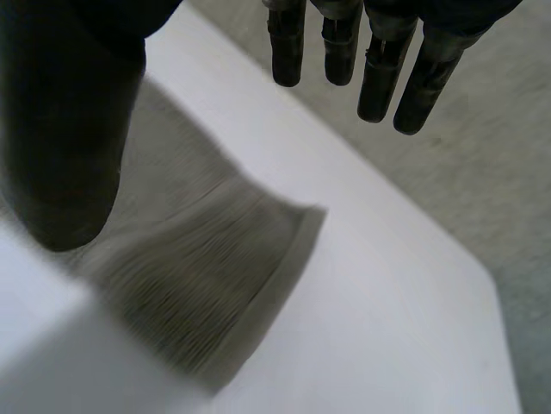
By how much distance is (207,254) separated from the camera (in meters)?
0.26

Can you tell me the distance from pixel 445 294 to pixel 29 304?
0.45 meters

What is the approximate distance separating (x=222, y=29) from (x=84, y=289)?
0.59 metres

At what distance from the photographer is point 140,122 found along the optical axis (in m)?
0.32

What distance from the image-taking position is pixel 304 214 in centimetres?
37.6

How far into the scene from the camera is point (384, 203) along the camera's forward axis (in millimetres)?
534

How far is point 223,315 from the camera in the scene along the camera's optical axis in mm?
238

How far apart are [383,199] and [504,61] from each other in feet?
0.85

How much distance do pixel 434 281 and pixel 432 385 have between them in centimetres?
16.2

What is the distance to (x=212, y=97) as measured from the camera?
0.44m

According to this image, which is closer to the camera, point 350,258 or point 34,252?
point 34,252

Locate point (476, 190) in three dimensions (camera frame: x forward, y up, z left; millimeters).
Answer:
(564, 23, -341)

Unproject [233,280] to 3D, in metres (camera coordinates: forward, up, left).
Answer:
(0.261, -0.059, 0.030)

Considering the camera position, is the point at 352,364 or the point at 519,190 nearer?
the point at 352,364

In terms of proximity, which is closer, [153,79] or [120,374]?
[120,374]

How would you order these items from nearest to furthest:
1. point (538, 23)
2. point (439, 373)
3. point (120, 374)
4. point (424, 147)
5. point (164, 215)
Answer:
point (120, 374)
point (164, 215)
point (439, 373)
point (538, 23)
point (424, 147)

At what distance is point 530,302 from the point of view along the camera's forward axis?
1.957 ft

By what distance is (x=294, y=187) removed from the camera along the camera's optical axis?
406mm

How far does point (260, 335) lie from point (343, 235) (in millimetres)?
183

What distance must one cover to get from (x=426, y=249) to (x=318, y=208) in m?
0.21

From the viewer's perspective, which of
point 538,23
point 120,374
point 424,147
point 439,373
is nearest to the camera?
point 120,374

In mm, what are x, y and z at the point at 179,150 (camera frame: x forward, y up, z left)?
(327, 52, 90)

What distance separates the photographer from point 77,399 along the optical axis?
160mm
